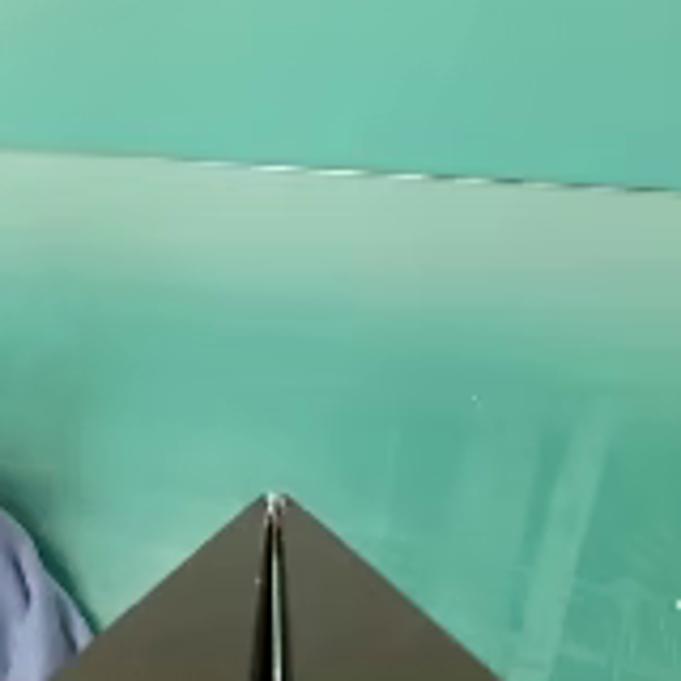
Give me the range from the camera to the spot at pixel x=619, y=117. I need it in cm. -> 59.0 cm.
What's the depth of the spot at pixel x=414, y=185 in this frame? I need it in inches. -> Its depth is about 26.2 in.
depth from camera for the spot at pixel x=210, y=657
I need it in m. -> 0.107 m, roughly.
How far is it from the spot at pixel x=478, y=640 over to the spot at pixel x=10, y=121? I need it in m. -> ~0.492 m
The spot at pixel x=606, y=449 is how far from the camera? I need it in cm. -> I'd say 56.5 cm.
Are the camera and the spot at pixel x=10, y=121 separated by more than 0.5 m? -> yes
